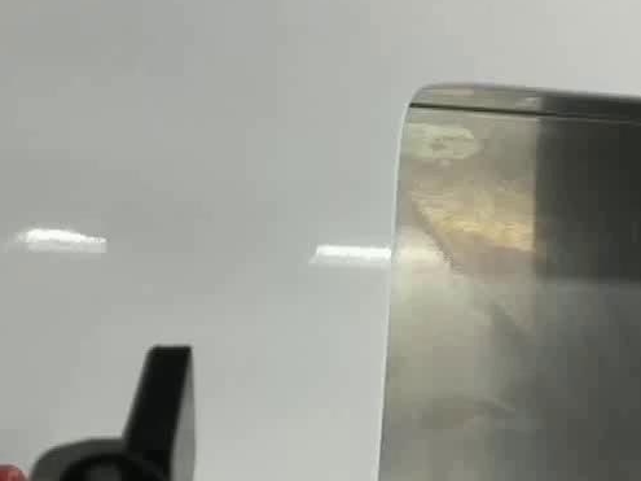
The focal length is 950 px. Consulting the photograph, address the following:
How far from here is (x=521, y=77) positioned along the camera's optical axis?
0.420 m

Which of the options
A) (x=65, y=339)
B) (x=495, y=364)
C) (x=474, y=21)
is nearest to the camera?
(x=65, y=339)

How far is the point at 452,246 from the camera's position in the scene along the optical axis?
23.44 inches

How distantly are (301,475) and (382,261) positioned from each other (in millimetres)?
98

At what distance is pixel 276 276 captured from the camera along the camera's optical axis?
0.402 metres

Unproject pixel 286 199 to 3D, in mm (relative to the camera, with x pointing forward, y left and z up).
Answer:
(402, 15, 17)

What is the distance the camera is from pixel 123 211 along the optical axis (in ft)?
1.278

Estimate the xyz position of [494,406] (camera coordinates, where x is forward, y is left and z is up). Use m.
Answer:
(0.605, -0.109, -0.105)

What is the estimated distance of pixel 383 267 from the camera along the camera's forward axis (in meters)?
0.410

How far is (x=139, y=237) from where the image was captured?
39.1 centimetres

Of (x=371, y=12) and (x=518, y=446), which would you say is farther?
(x=518, y=446)

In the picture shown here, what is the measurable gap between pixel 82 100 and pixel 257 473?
172mm

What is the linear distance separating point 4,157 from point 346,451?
0.620 ft

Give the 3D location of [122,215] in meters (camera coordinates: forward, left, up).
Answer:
(0.390, 0.082, 0.010)

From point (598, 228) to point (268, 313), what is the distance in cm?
29.4

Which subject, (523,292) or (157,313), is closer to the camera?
(157,313)

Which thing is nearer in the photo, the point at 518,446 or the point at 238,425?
the point at 238,425

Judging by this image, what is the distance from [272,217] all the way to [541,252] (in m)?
0.261

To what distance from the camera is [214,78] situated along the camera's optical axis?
395mm

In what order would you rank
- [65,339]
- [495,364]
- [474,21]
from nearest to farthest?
1. [65,339]
2. [474,21]
3. [495,364]

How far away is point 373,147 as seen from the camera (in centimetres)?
40.8

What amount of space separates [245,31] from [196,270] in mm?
102

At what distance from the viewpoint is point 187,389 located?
0.142 metres
